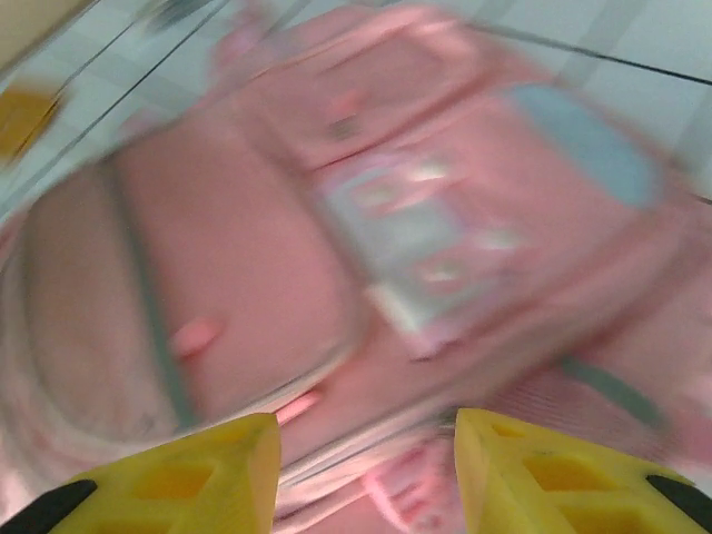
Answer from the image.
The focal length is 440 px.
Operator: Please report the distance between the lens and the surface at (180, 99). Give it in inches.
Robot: 17.6 inches
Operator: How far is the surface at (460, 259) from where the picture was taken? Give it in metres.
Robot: 0.217 metres
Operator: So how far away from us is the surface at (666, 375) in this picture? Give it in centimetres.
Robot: 19.4 centimetres
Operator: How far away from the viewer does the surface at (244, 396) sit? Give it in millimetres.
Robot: 186 millimetres
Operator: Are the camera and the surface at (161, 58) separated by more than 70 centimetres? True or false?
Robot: false
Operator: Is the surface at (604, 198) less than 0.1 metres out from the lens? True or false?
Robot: false
